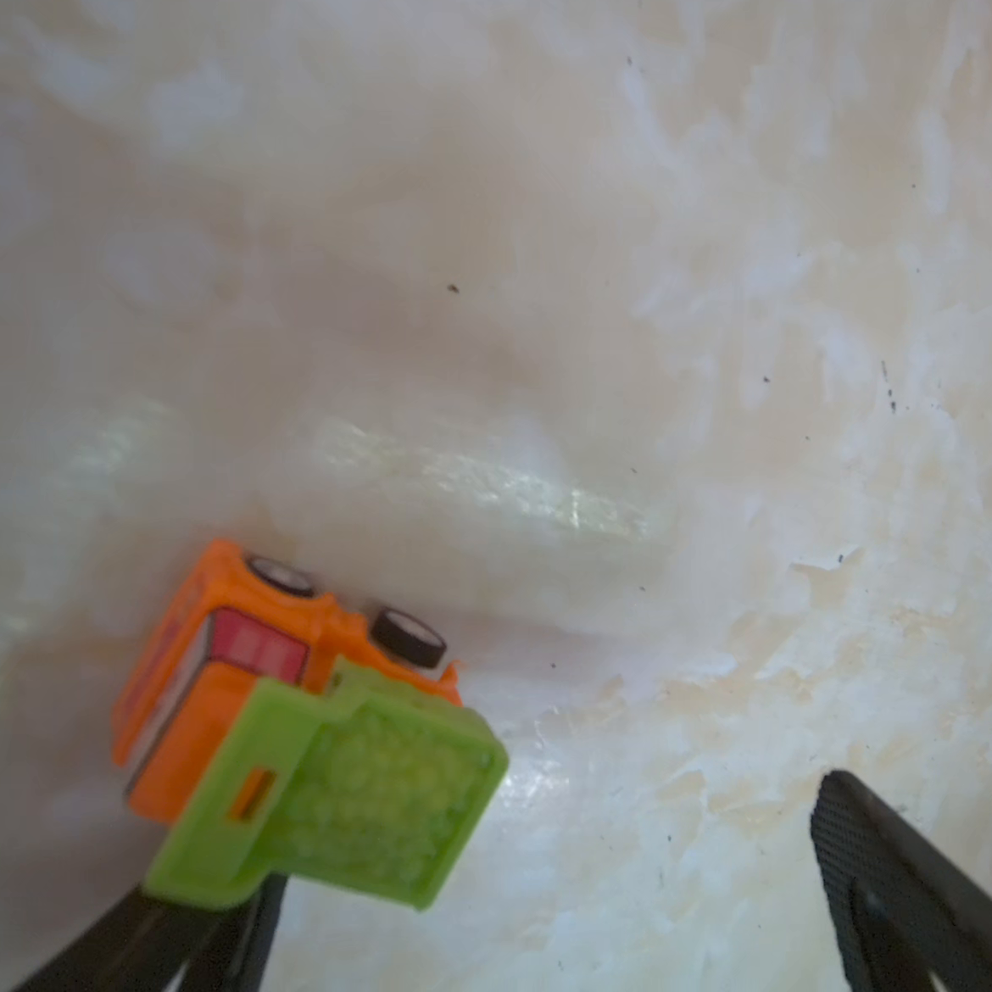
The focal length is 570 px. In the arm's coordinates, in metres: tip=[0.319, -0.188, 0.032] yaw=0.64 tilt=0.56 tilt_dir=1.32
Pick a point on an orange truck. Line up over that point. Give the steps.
Orange truck: at (196, 679)
Going straight down, the gripper lands at: (499, 727)
Error right in the image ≈ -0.048 m
Error up in the image ≈ 0.032 m
Image right, in the arm's axes = (cos(yaw), sin(yaw)) = (cos(0.64), sin(0.64)) = (0.802, 0.597)
Image up, in the arm's axes = (-sin(yaw), cos(yaw)) = (-0.597, 0.802)
Move = error right × image right + error up × image up = -0.048 × (0.802, 0.597) + 0.032 × (-0.597, 0.802) = (-0.058, -0.003) m
New position = tip + move = (0.319, -0.188) + (-0.058, -0.003) = (0.261, -0.191) m
Length of the move = √((-0.058)² + (-0.003)²) = 0.058 m
Lined up to begin with (within 0.02 m)? 0.058 ≥ 0.02, so no
